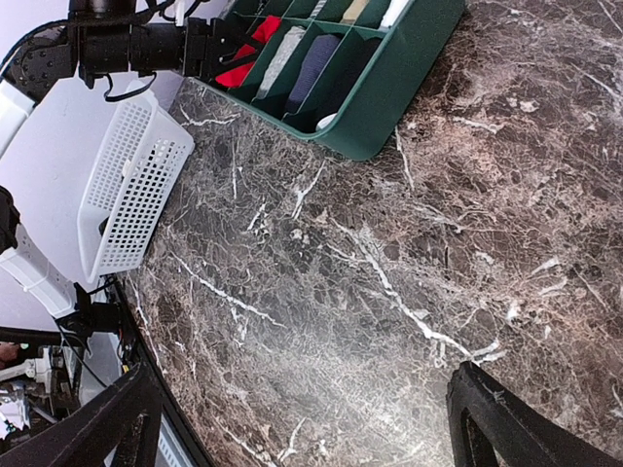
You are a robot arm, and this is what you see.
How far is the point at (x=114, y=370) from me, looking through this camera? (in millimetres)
624 mm.
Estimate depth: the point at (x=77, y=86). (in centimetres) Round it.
54 cm.
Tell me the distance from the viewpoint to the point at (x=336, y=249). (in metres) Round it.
0.32 m.
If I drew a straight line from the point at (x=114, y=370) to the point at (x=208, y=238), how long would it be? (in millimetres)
450 mm.
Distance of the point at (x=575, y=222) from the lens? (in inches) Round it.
7 in.
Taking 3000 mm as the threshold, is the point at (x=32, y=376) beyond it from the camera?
No.
